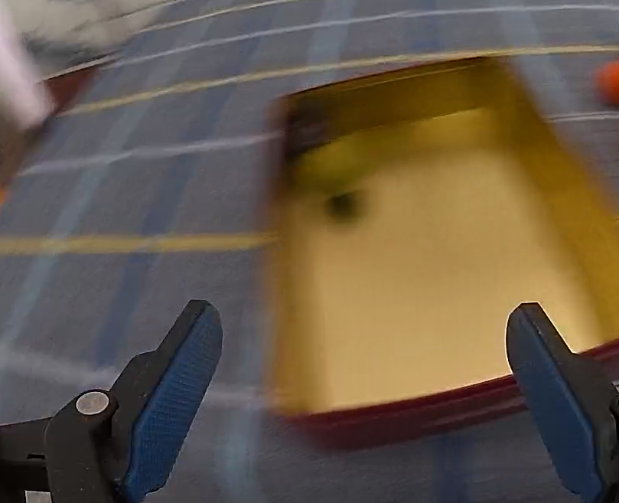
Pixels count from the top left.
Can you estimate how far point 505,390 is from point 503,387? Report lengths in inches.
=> Around 0.2 in, point to point.
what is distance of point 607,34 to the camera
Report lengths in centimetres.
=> It's roughly 38.0 cm from the lens.
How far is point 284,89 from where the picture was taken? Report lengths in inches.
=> It's roughly 17.0 in from the lens.
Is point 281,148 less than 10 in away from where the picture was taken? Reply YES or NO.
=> NO
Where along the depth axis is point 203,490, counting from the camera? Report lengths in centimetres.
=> Roughly 21.7 cm.
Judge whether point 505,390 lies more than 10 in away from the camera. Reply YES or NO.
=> NO
